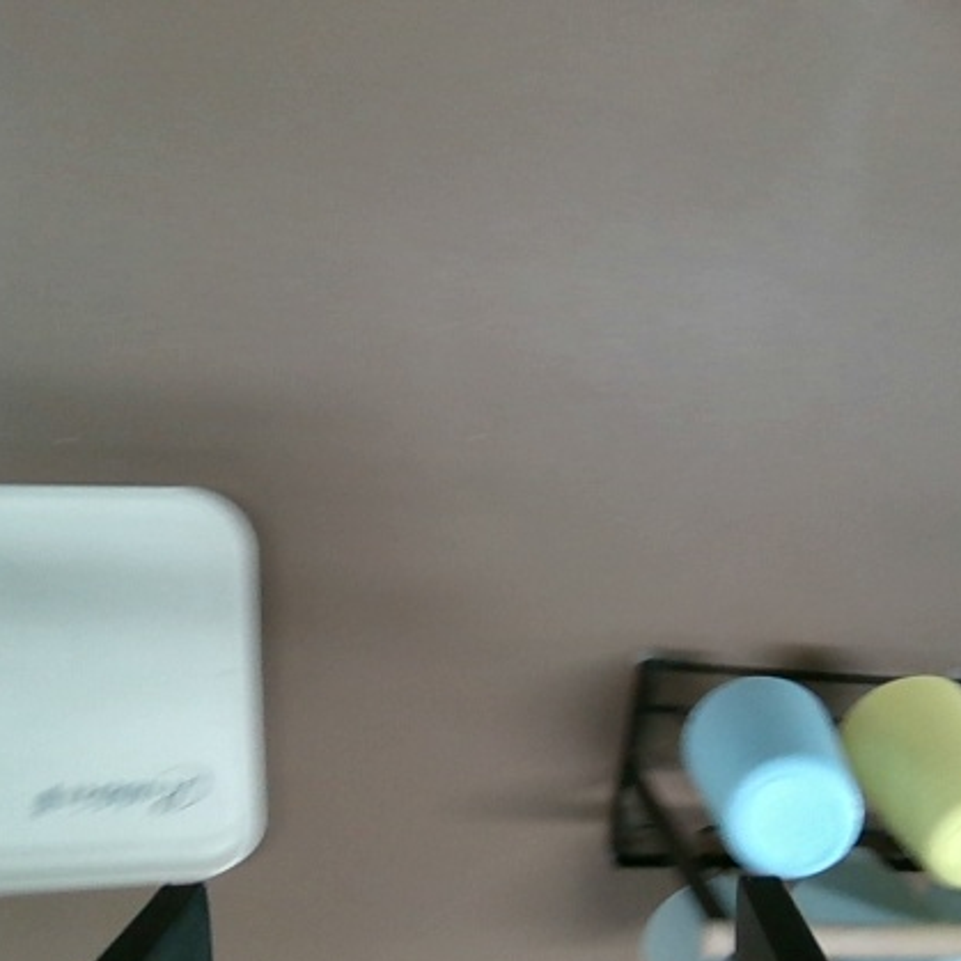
**What width must the gripper clear to close on the light blue cup near (774, 774)?
[A] 10.2 centimetres
[B] 6.8 centimetres**
[B]

**Which one's further back, the cream tray near (26, 689) or the light blue cup near (774, 774)?
[A] the cream tray
[B] the light blue cup**
[A]

**Tell me how long the light blue cup near (774, 774) is, end to end.
[A] 72.4 centimetres
[B] 19.2 centimetres
[C] 37.2 centimetres
[D] 9.9 centimetres**
[D]

**How far is the rack near (941, 941) from me, looking through this camera?
[A] 69.0 centimetres
[B] 38.2 centimetres**
[B]

